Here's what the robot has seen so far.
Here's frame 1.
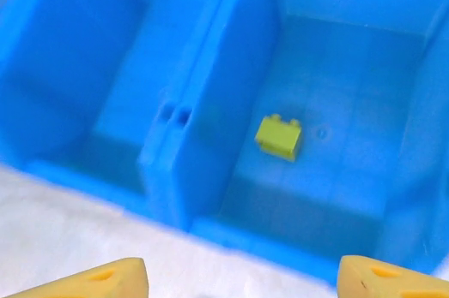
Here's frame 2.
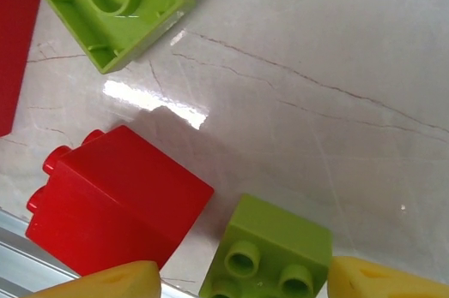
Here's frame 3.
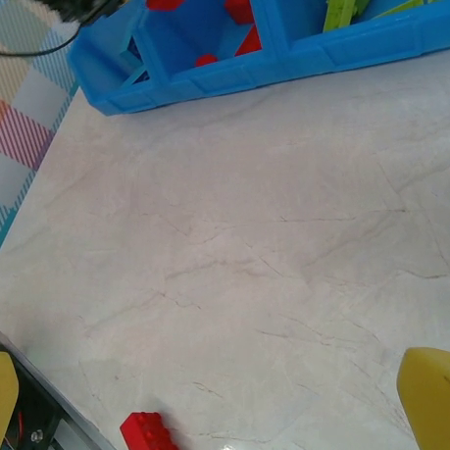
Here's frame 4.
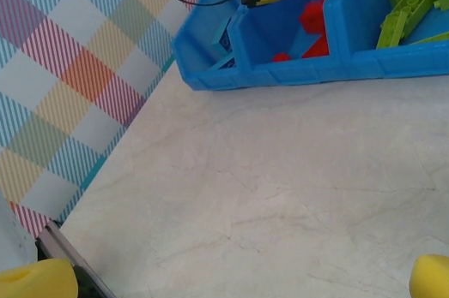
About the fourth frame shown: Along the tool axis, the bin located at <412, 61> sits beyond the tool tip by 29.3 centimetres.
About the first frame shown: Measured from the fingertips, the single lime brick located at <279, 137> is 17.9 centimetres away.
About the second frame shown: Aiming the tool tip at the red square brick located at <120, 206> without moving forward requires 3.1 centimetres left and 2.1 centimetres up.
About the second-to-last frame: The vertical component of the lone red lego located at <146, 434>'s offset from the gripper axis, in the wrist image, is 22.2 centimetres down.
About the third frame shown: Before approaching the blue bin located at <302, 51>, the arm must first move 8.7 centimetres right and 6.1 centimetres up.
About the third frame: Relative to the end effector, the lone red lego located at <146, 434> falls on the left.
